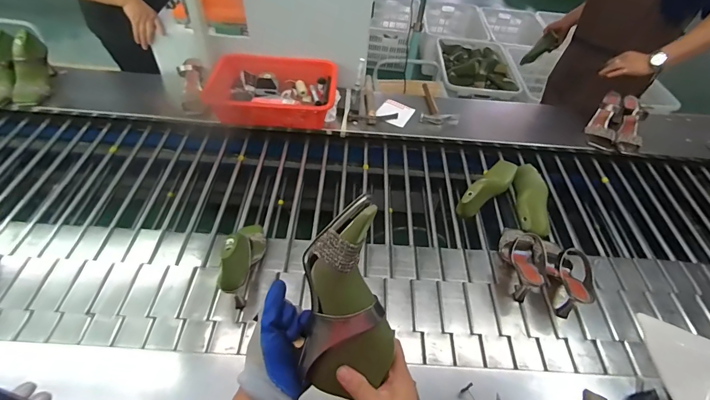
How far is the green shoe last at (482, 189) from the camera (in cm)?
101.8
